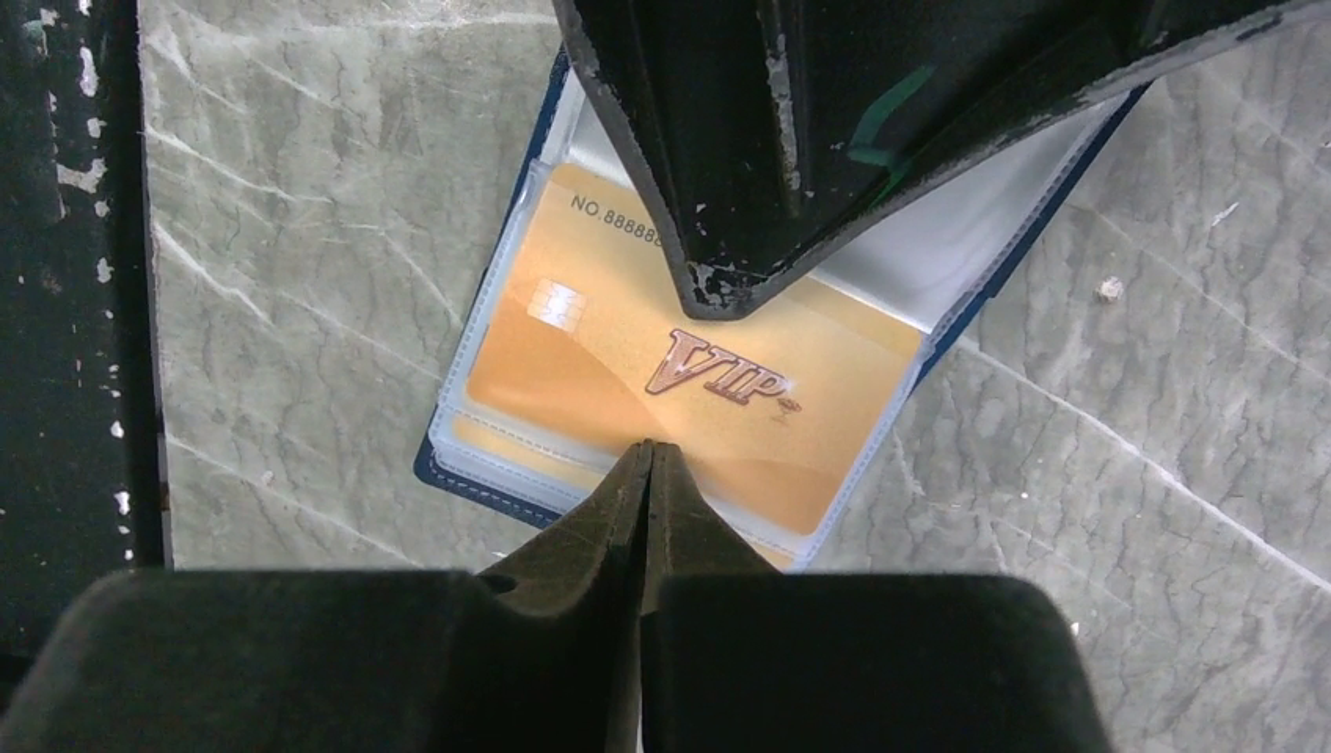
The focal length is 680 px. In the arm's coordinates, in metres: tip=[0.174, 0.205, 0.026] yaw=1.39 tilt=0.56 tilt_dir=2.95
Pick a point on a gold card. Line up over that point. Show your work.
Gold card: at (765, 391)
Spot straight below the gripper: (654, 420)
Gap right in the image ≈ 0.025 m
Gap up in the image ≈ 0.014 m
Image right, in the arm's axes = (cos(yaw), sin(yaw)) = (cos(1.39), sin(1.39)) = (0.180, 0.984)
Image up, in the arm's axes = (-sin(yaw), cos(yaw)) = (-0.984, 0.180)
Move = gap right · image right + gap up · image up = 0.025 · (0.180, 0.984) + 0.014 · (-0.984, 0.180) = (-0.009, 0.027) m
New position = tip + move = (0.174, 0.205) + (-0.009, 0.027) = (0.165, 0.232) m
Distance to move = √((-0.009)² + 0.027²) = 0.028 m
Lined up before moving (within 0.02 m)? 0.028 ≥ 0.02, so no
